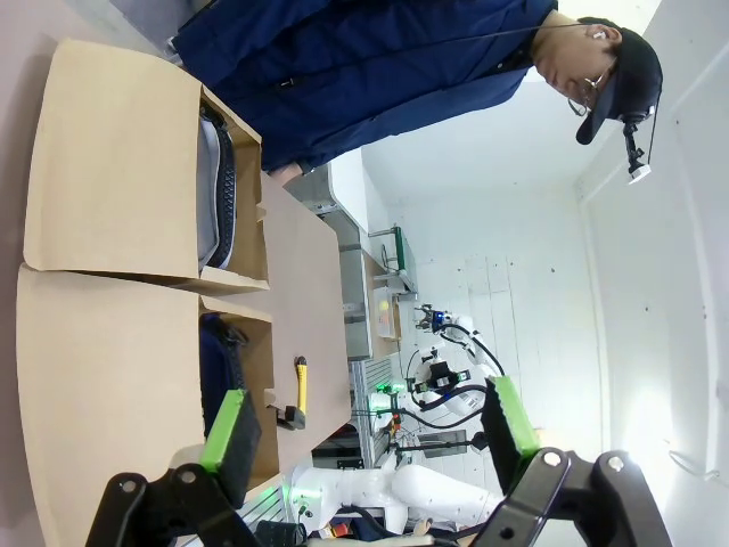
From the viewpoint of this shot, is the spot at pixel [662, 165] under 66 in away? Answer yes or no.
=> No.
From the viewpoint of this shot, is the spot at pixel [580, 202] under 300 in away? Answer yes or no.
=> Yes.
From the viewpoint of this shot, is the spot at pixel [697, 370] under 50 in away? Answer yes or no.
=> No.
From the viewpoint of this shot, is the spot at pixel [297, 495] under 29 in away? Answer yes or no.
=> No.
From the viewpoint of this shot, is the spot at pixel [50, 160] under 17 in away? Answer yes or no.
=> Yes.
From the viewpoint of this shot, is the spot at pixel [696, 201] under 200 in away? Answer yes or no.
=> Yes.
